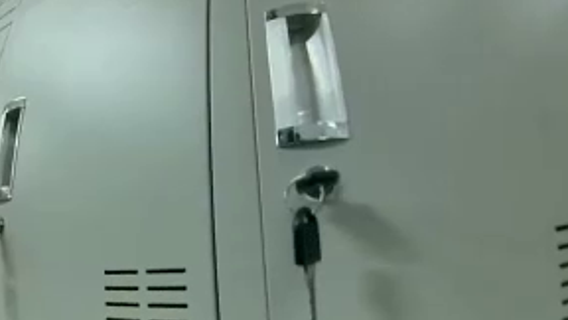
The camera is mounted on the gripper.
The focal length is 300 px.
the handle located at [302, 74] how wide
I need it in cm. 4.5
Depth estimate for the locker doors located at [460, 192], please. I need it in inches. 5.9
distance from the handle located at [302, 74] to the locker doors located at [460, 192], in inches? 4.7
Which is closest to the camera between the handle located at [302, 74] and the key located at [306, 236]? key
